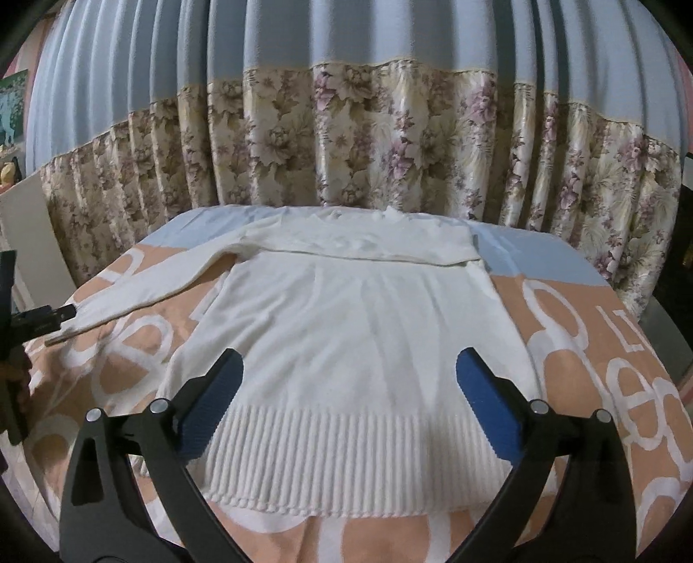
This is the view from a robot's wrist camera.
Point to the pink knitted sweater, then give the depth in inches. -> not in frame
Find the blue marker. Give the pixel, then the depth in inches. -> not in the image
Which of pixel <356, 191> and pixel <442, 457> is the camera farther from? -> pixel <356, 191>
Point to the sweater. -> <355, 329>
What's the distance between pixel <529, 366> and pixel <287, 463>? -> 9.5 inches
